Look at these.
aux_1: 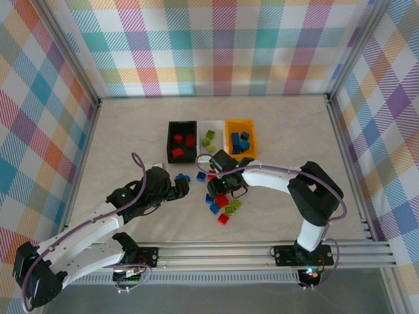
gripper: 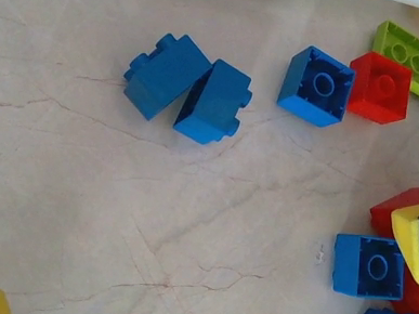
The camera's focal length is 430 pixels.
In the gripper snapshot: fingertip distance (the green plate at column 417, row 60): 0.242 m
